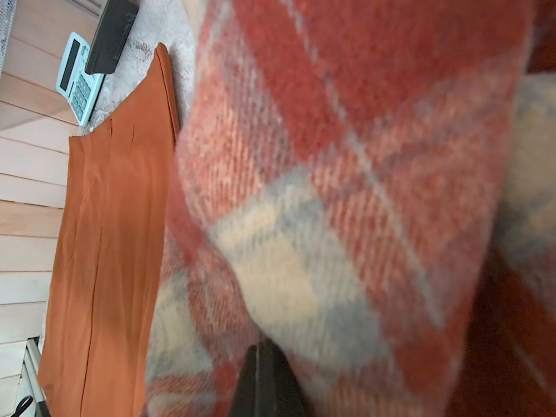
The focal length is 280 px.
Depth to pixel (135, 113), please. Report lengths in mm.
346 mm
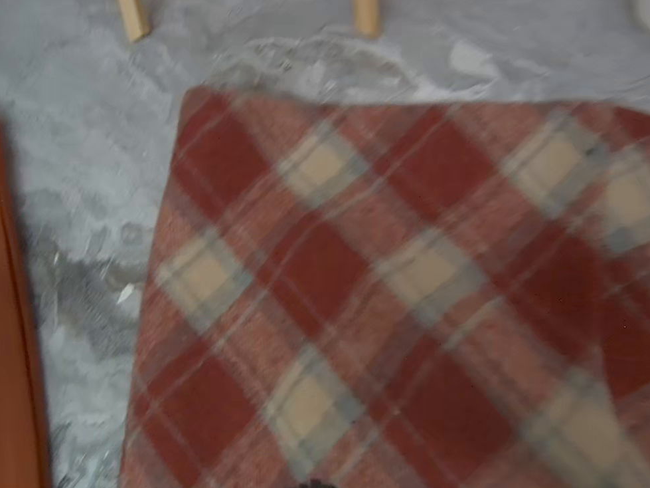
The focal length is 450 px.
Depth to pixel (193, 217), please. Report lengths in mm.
291 mm
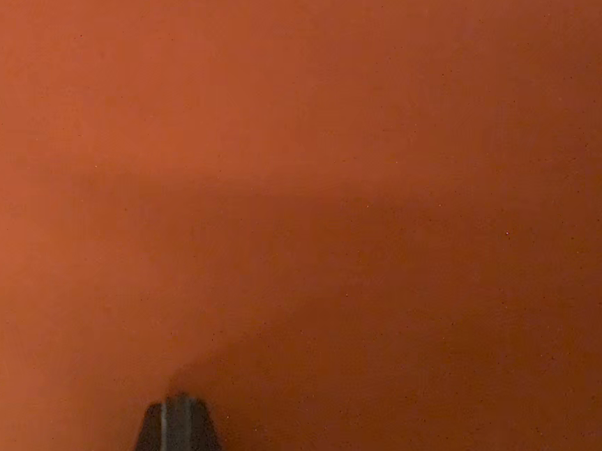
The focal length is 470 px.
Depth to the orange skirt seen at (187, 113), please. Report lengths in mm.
97 mm
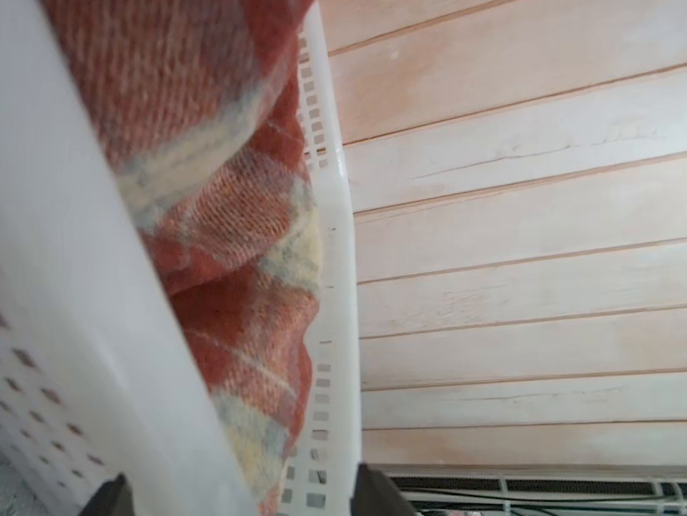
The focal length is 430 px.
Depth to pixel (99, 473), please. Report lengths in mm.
97 mm
